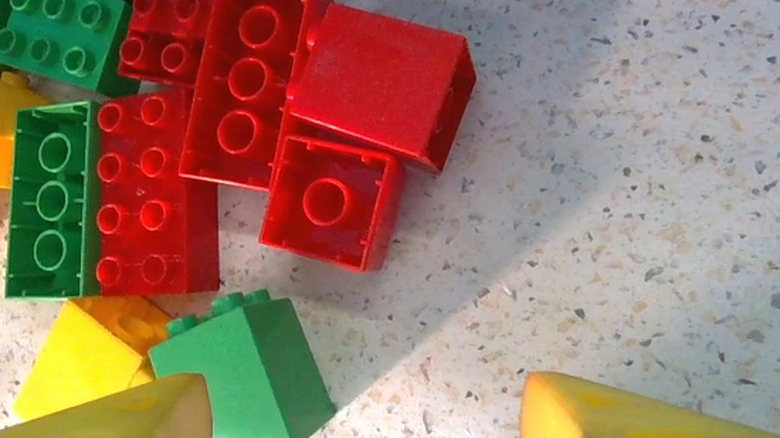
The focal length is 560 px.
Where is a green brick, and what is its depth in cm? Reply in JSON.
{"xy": [63, 34], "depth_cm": 18.7}
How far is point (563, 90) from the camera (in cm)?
15.7
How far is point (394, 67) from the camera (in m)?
0.139
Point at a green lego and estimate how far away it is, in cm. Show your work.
Location: (53, 237)
Endpoints: (52, 105), (52, 296)
Apparent span = 296 − 105 = 191 px
Physical span ≈ 6.3 cm
Depth = focal length × physical span ÷ apparent span = 560 × 6.3 ÷ 191 = 18.5 cm
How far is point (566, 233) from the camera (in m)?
0.153
